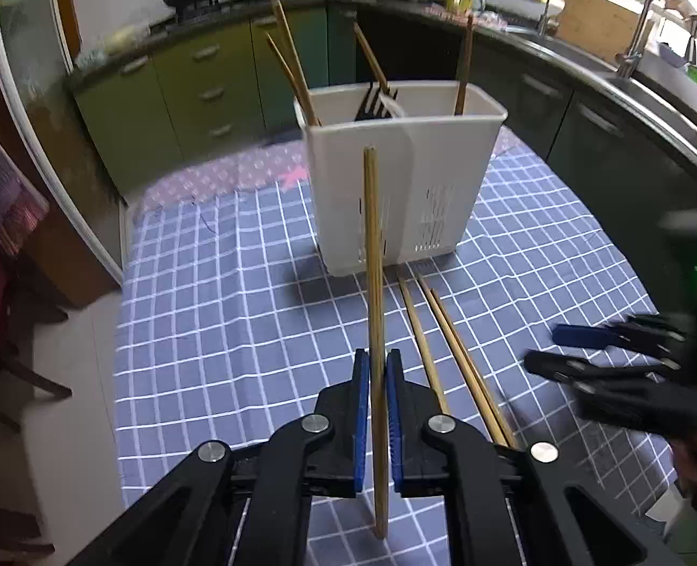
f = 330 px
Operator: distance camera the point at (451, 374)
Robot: 25.1 cm
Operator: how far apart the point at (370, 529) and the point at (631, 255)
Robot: 87.5 cm
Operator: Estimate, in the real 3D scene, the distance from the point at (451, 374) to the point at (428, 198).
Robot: 14.2 cm
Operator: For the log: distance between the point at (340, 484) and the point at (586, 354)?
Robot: 29.3 cm
